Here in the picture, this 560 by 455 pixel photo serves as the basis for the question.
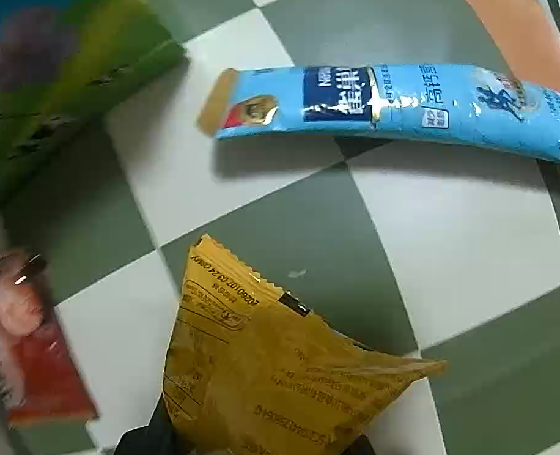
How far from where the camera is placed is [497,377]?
0.397ft

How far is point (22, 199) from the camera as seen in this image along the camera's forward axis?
0.15 metres

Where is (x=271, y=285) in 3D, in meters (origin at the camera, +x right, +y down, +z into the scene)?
(-0.002, 0.016, 0.101)

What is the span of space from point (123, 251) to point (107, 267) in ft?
0.04

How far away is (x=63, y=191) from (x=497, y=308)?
0.18m

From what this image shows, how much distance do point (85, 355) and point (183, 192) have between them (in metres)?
0.08

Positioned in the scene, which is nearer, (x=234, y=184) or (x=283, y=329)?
(x=283, y=329)

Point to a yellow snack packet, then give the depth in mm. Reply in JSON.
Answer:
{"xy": [277, 407], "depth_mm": 77}

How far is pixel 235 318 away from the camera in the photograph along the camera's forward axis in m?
0.10

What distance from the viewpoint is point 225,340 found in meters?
0.09

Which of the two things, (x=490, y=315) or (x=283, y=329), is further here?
(x=490, y=315)

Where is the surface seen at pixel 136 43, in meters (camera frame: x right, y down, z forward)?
(-0.049, -0.069, 0.119)

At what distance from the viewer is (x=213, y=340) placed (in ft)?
0.31

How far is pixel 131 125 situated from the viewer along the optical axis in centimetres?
14.1

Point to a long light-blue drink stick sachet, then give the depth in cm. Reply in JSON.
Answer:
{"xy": [430, 114], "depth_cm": 11.1}

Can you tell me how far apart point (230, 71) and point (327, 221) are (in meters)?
0.07

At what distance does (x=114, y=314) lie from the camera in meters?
0.14

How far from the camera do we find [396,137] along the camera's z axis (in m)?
0.12
